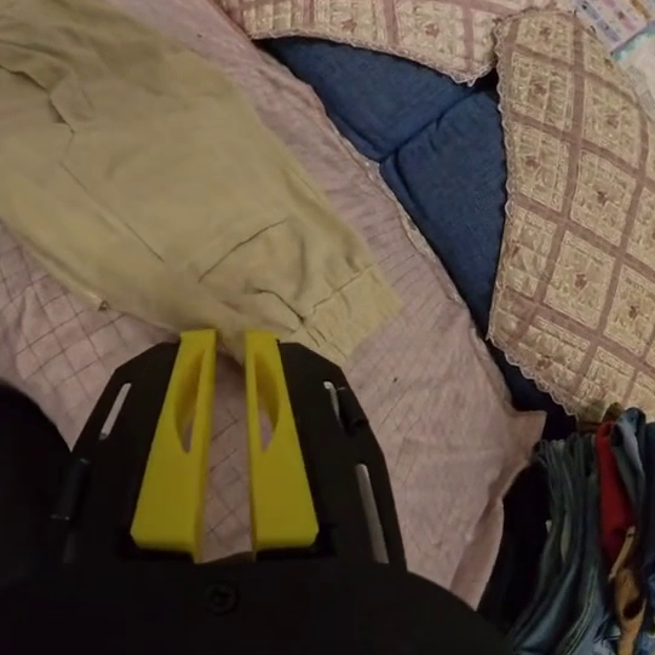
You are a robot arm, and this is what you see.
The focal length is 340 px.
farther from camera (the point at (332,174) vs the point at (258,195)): the point at (332,174)
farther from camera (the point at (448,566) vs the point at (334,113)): the point at (334,113)
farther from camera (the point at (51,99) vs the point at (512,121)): the point at (512,121)
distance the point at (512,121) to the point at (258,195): 0.566 m
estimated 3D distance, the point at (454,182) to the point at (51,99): 0.651 m
